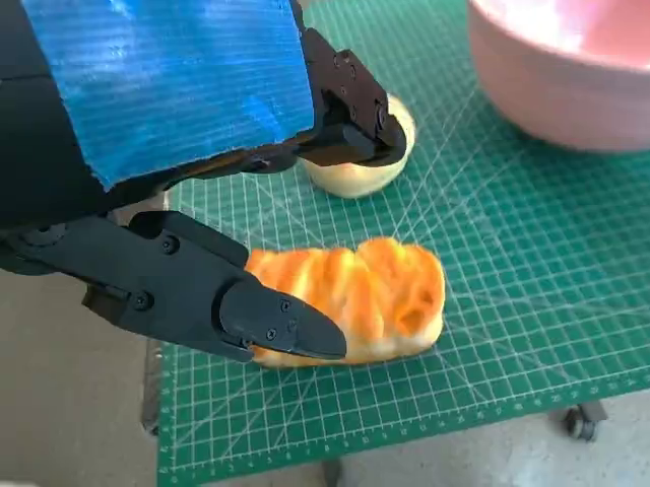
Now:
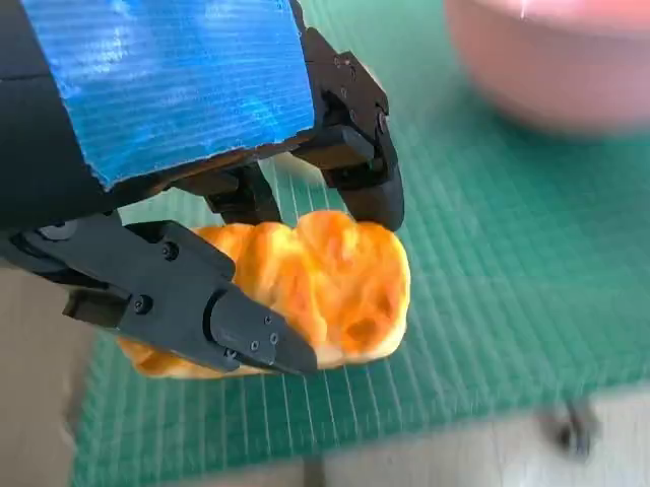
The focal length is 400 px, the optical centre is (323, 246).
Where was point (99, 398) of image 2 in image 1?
[173, 398]
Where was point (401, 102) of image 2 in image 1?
[426, 120]
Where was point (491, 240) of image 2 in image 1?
[512, 255]
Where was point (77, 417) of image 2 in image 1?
[156, 415]
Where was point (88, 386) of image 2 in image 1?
[162, 388]
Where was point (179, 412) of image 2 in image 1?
[245, 411]
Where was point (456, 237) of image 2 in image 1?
[481, 253]
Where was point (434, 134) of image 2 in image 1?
[457, 152]
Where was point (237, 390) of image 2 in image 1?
[294, 391]
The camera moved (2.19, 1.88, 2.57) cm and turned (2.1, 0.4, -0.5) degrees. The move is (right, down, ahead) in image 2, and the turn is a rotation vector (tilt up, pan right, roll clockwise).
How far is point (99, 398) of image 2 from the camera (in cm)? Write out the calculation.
Match in image 1: (173, 398)
Lens distortion: small
With the camera's turn undone = (173, 398) rotated by (-2.1, -0.4, 0.5) degrees = (166, 414)
Parallax in x = 166 − 99 = 67 px
Pixels from centre = 166 − 323 = -157 px
Depth = (focal length × move right − pixels from centre × move ahead) / parallax = (400 × 2.19 − (-157) × 2.57) / 67 = (876 − (-403.49)) / 67 = 1279.49 / 67 = 19.1 cm
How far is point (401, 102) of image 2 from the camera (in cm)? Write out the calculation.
Match in image 1: (426, 120)
Lens distortion: small
With the camera's turn undone = (426, 120) rotated by (-2.1, -0.4, 0.5) degrees = (423, 137)
Parallax in y = 137 − 102 = 35 px
Pixels from centre = 137 − 246 = -109 px
Depth = (focal length × move down − pixels from centre × move ahead) / parallax = (400 × 1.88 − (-109) × 2.57) / 35 = (752 − (-280.13)) / 35 = 1032.13 / 35 = 29.5 cm
